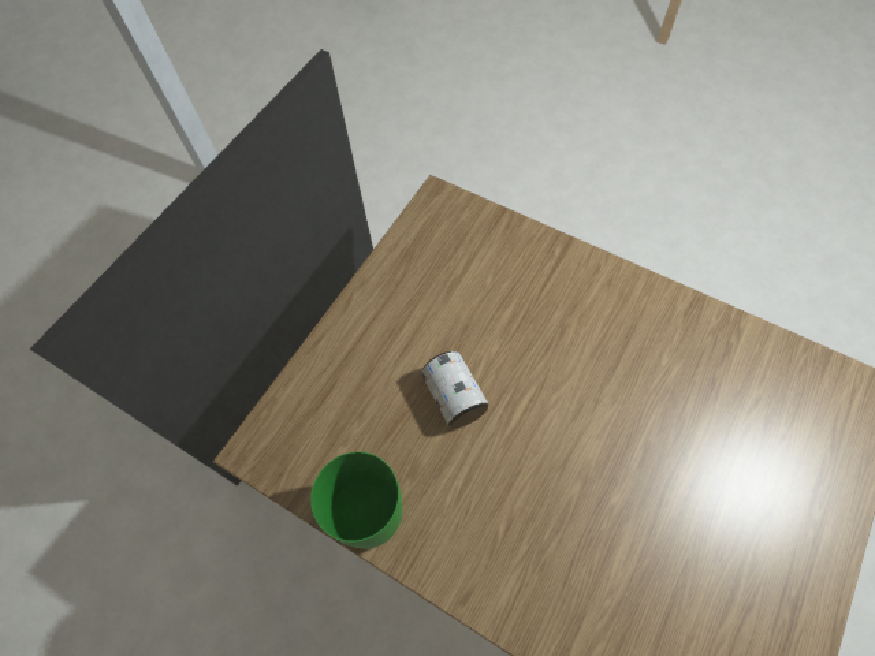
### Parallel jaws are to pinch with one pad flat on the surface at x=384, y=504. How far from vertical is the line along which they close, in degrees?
0 deg

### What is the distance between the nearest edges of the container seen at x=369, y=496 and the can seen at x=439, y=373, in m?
0.124 m

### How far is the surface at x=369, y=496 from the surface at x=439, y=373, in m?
0.224 m

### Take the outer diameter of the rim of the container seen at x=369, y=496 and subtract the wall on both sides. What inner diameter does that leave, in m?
0.120 m

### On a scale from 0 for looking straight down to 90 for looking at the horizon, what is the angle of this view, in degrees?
27 deg

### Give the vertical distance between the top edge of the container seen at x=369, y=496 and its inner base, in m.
0.123 m

